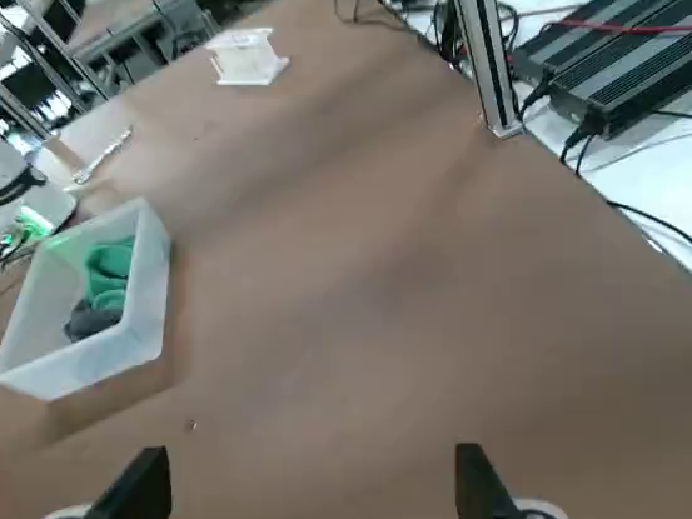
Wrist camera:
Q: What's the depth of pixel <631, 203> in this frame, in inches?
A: 23.5 inches.
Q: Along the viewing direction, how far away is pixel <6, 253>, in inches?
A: 46.0 inches.
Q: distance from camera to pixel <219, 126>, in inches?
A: 47.5 inches.
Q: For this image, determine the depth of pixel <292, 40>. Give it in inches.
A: 53.9 inches.
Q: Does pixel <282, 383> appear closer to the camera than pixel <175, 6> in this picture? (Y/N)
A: Y.
